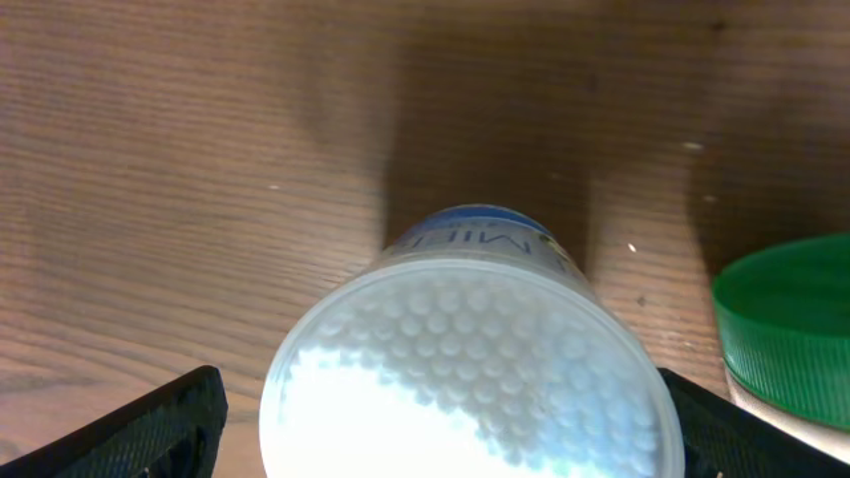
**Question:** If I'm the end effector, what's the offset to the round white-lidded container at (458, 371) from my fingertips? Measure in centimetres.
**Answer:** 0.6 cm right / 1.9 cm up / 1.4 cm back.

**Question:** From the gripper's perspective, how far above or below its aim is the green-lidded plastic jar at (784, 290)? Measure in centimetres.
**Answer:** 1.1 cm up.

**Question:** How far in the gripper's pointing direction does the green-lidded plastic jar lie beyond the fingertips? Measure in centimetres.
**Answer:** 2.5 cm.

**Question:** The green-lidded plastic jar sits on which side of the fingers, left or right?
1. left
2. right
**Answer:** 2

